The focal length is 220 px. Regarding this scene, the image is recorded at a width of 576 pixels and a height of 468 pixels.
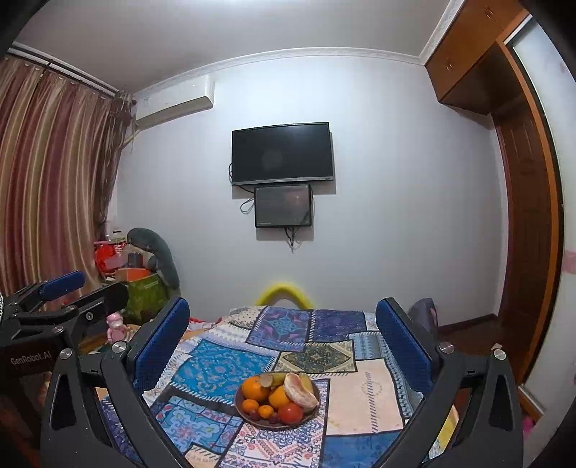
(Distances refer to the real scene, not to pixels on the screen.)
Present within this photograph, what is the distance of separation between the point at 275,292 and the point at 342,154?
3.665ft

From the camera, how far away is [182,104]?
5.037ft

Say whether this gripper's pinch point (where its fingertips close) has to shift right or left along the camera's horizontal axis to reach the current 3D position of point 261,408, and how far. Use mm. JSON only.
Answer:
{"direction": "left", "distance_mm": 45}

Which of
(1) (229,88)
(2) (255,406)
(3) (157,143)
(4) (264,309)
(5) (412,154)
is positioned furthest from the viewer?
(3) (157,143)

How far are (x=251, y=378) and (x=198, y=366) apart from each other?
17.9 cm

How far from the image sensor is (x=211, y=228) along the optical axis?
1.676 meters

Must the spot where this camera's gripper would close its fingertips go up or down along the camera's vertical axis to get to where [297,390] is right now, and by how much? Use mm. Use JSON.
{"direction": "down", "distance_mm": 273}

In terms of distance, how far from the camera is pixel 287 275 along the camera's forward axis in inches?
63.56

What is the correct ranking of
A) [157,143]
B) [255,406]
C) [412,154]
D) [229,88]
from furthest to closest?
[157,143]
[229,88]
[412,154]
[255,406]

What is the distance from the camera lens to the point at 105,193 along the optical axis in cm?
160.5

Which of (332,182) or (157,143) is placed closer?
(332,182)

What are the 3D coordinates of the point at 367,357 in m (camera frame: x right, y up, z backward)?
(0.266, -0.369, -0.586)

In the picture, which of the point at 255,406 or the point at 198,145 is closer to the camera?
the point at 255,406

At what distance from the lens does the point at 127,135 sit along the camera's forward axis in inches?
69.15

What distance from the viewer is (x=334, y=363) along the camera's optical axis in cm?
58.2

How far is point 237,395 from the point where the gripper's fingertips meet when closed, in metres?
0.456

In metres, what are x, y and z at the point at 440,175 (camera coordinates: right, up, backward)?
(1.254, 0.500, -1.378)

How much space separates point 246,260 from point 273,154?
798 millimetres

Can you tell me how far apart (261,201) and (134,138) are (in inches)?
63.11

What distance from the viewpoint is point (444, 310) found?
1.444 meters

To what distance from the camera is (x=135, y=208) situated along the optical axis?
1.776 m

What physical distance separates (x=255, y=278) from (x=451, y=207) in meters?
1.667

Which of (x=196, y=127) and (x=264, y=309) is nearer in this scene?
(x=264, y=309)

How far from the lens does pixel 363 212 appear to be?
150.0cm

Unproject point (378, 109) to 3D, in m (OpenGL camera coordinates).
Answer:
(0.762, 1.010, -1.415)

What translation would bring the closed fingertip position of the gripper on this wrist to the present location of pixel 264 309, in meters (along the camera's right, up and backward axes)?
(-0.074, -0.260, -0.768)

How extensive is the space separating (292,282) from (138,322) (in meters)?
1.150
